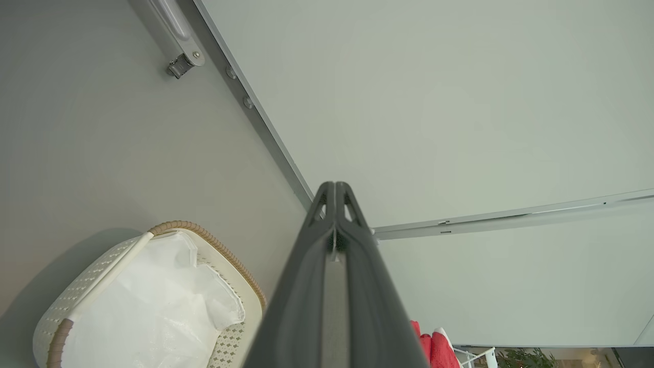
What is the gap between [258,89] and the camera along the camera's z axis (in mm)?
671

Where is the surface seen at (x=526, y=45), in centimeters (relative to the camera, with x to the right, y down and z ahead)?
(39.3, -26.0, 47.8)

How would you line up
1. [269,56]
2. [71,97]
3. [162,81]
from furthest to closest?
1. [269,56]
2. [162,81]
3. [71,97]

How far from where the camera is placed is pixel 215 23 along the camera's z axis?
58.6 cm

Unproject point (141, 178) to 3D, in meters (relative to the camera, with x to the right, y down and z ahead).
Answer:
(-0.342, 0.004, 0.455)

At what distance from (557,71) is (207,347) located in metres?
0.869

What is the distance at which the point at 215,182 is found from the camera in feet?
1.982

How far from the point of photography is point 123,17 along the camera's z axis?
0.471 meters

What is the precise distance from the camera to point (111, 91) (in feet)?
1.418

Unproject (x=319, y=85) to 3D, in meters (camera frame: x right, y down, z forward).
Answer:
(-0.020, -0.229, 0.629)

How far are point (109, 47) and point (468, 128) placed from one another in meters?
0.778

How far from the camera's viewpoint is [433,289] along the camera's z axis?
3.544ft

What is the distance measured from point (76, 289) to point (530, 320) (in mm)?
1524

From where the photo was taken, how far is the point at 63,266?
0.333 meters

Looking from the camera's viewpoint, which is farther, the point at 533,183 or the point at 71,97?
the point at 533,183

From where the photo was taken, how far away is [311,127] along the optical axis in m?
0.710

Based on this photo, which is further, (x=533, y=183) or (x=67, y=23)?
(x=533, y=183)

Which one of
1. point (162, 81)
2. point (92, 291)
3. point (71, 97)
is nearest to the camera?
point (92, 291)

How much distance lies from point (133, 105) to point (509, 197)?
950mm

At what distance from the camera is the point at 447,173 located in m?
0.709

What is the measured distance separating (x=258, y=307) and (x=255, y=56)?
1.859 feet

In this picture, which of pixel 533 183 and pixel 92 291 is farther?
pixel 533 183

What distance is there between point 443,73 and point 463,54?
0.164 feet
